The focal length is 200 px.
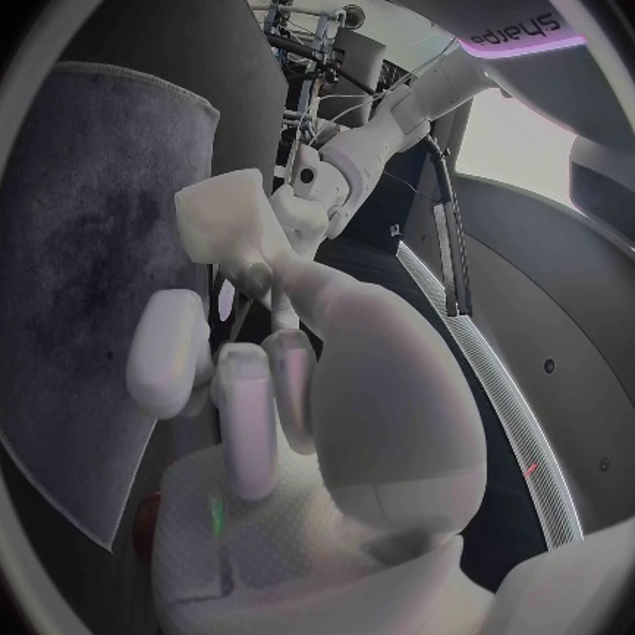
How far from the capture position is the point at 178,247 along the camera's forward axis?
20.5cm

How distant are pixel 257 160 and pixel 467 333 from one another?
5.742 feet

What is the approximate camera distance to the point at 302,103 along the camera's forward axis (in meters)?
0.962

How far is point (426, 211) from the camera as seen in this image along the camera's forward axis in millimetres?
2102

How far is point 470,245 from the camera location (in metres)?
1.412

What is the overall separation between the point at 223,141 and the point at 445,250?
760 millimetres

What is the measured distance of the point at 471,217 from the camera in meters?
1.377

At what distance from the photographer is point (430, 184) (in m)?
2.027

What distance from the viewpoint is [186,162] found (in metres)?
0.177

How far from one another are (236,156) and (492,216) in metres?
1.852

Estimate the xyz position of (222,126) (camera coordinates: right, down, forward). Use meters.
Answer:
(-0.146, -0.233, 0.228)

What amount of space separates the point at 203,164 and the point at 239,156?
139 millimetres

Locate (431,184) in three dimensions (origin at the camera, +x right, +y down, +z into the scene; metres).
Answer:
(1.408, -1.342, 1.998)

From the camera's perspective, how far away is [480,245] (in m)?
1.303

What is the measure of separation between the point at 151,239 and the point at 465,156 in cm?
232.0

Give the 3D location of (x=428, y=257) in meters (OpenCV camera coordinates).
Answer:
(1.297, -0.572, 2.046)

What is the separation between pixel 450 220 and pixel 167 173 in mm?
805

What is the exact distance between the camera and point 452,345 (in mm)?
1420
